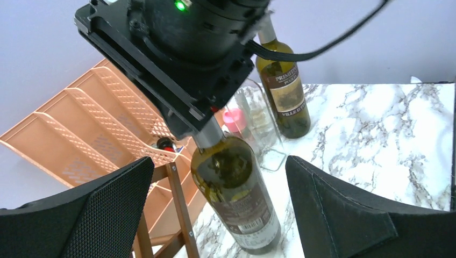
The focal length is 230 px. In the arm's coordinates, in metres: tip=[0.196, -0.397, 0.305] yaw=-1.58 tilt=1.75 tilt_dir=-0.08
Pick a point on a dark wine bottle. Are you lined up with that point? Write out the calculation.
Dark wine bottle: pixel (223, 167)
Going straight down, the gripper lands: below the picture
Error right in the picture ~ -0.022 m
Error up in the picture ~ 0.054 m
Picture right, in the arm's axes = (cos(yaw), sin(yaw)) = (cos(-1.58), sin(-1.58)) = (-0.009, -1.000)
Picture up, in the arm's axes = (-sin(yaw), cos(yaw)) = (1.000, -0.009)
Move = error right * picture right + error up * picture up = -0.022 * (-0.009, -1.000) + 0.054 * (1.000, -0.009) = (0.054, 0.022) m
Target = tip + move = (0.196, -0.397) + (0.054, 0.022) = (0.250, -0.375) m
Length of the move = sqrt(0.054**2 + 0.022**2) = 0.058 m
Lined up (within 0.02 m)? 0.058 >= 0.02, so no
